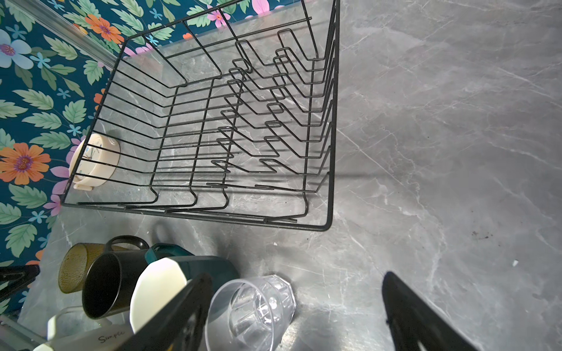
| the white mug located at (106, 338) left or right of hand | left |
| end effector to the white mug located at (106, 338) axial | 10cm |
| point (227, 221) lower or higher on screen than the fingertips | higher |
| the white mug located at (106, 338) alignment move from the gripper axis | left by 28cm; down by 26cm |
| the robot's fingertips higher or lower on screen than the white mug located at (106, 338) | higher |
